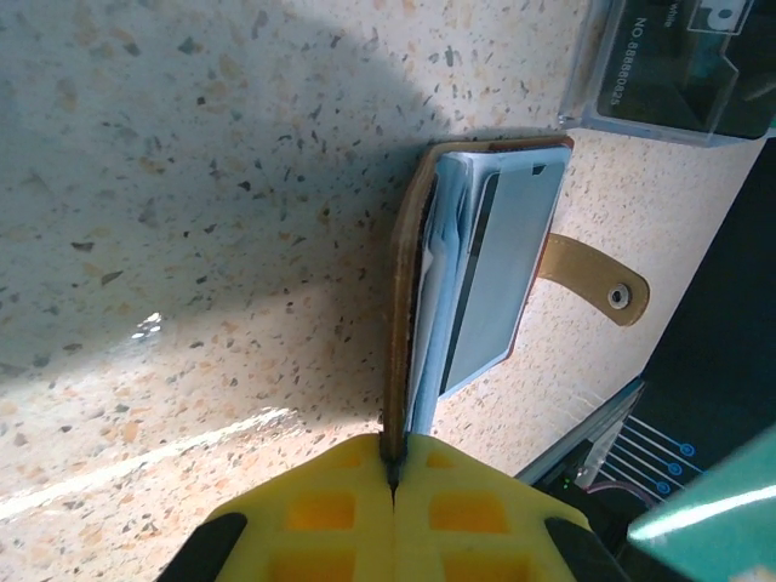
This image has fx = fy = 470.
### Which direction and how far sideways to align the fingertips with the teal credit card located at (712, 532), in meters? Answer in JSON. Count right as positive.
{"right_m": 0.072}

